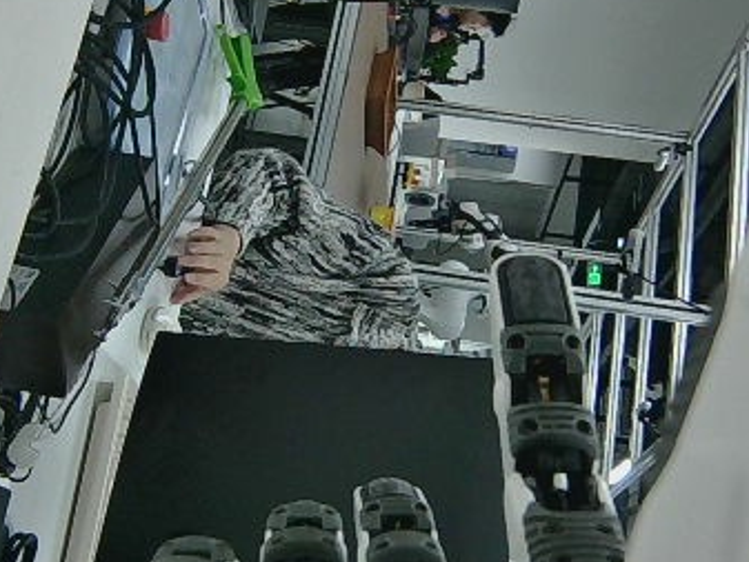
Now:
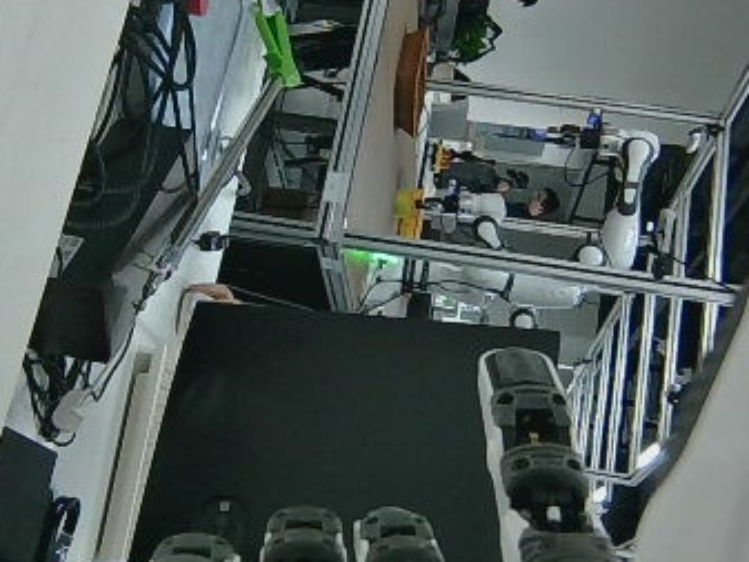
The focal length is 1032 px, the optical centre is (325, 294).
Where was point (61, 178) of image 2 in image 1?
[11, 212]
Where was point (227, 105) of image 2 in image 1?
[192, 127]
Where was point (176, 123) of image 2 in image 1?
[135, 151]
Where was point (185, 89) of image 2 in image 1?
[145, 116]
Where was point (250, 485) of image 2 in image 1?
[216, 516]
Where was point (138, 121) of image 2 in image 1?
[97, 148]
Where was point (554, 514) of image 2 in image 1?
moved
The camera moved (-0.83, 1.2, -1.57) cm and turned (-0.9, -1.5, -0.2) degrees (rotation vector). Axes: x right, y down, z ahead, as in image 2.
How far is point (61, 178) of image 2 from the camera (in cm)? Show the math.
In image 1: (11, 212)
Lens distortion: small
Without the rotation = (11, 212) rotated by (0.9, 1.5, 0.2) degrees = (40, 195)
Shift in x = 40 − 61 = -21 px
Pixels from centre = 40 − 325 = -285 px
Depth = (focal length × move right − pixels from centre × move ahead) / shift = (1032 × (-0.83) − (-285) × (-1.57)) / (-21) = (-856.56 − 447.45) / (-21) = -1304.01 / (-21) = 62.1 cm
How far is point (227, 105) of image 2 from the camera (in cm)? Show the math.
In image 1: (192, 127)
Lens distortion: small
Without the rotation = (192, 127) rotated by (0.9, 1.5, 0.2) degrees = (220, 110)
Shift in x = 220 − 227 = -7 px, too small to triangulate
Depth by eye ≈ 114.7 cm
